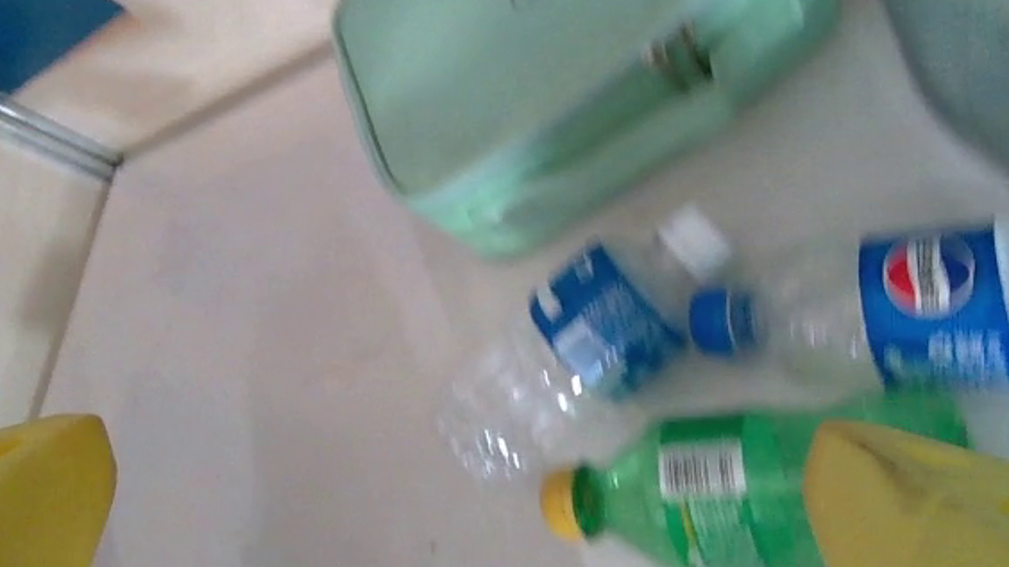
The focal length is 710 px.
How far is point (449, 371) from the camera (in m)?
0.417
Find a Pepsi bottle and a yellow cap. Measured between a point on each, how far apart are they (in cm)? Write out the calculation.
Pepsi bottle: at (915, 308), depth ≈ 23.7 cm
Yellow cap: at (557, 510), depth ≈ 29.6 cm
Gap across the image ≈ 14.7 cm
Depth gap = 29.6 - 23.7 = 5.9 cm
Straight-line distance = √(gap across the image² + depth gap²) = √(14.7² + 5.9²) = 15.8 cm
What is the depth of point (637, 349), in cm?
30.2
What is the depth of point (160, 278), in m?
0.676
